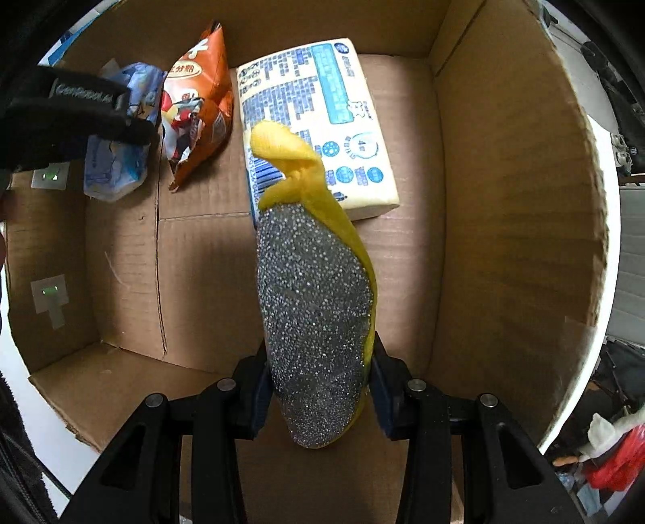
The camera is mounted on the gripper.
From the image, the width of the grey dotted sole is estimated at 0.036m.
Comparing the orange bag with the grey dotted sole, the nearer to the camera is the grey dotted sole.
